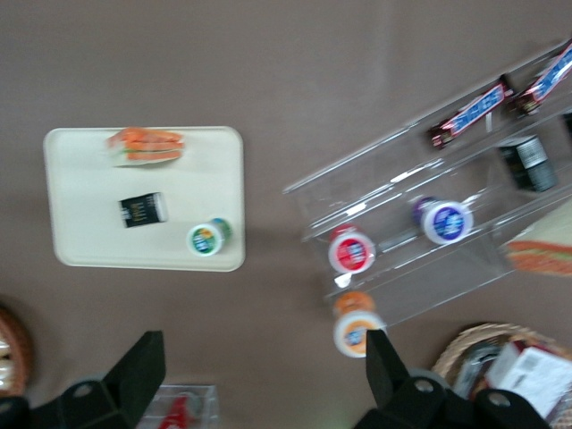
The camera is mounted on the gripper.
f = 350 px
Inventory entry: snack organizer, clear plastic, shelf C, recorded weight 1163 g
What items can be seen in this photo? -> There are wrapped sandwiches, small round containers, chocolate bars, small black packets, a white tray, a clear organizer and parts of two baskets.
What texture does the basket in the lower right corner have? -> Woven
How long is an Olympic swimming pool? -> An Olympic swimming pool is 50 meters long.
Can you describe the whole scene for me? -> A grayish-brown tabletop is seen from above, with a white tray holding three packaged items on the left and a clear organizer stocked with snacks on the right. Parts of baskets and a clear container show near the lower edges. Two black gripper fingers reach in from the bottom.
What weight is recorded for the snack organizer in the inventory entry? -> The recorded weight is 1163 g.
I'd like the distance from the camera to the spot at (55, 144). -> 0.652m
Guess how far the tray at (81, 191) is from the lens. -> 0.661m
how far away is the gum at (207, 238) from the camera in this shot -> 0.565m
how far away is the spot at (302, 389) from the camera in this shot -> 0.679m
